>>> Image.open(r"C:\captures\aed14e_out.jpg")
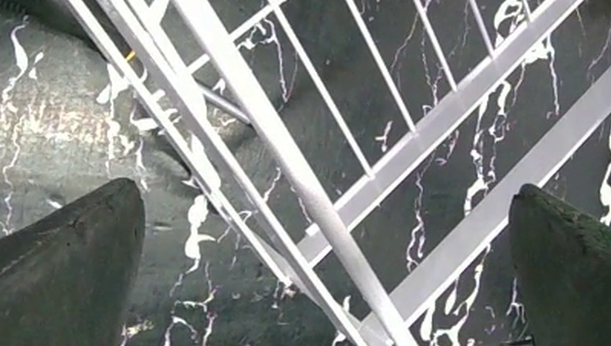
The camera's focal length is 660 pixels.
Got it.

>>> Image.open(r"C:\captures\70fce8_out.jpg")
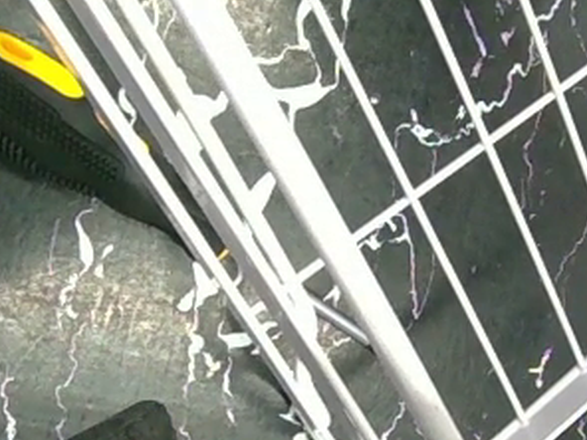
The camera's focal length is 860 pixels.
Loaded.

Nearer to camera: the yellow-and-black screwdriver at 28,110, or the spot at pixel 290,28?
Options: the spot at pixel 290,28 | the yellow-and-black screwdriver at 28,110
the yellow-and-black screwdriver at 28,110
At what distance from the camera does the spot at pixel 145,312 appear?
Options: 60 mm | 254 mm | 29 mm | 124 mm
254 mm
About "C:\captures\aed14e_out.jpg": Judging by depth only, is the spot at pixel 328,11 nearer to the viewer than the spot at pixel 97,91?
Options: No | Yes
No
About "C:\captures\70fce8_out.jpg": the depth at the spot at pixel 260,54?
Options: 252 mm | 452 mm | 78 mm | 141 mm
252 mm
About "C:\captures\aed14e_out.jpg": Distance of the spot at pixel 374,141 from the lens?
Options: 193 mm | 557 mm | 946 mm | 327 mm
327 mm
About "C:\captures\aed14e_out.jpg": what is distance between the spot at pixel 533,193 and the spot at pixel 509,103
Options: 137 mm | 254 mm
254 mm
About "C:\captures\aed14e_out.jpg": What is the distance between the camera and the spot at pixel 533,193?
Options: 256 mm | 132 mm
132 mm
